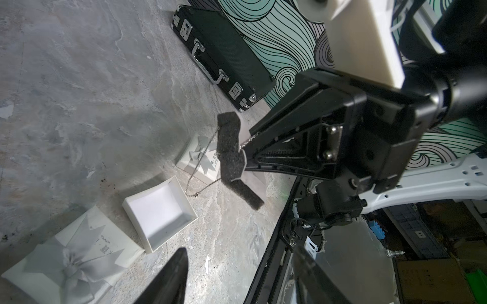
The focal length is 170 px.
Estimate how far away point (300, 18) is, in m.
0.52
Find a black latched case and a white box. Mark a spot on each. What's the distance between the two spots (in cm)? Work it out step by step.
Black latched case: at (222, 54), depth ~ 44.1 cm
White box: at (159, 210), depth ~ 25.5 cm
Difference in the image plane ~ 33.0 cm
Depth difference = 44.1 - 25.5 = 18.6 cm
Distance = sqrt(difference in the image plane**2 + depth difference**2) = sqrt(33.0**2 + 18.6**2) = 37.9 cm
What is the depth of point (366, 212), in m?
0.34
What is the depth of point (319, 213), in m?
0.38
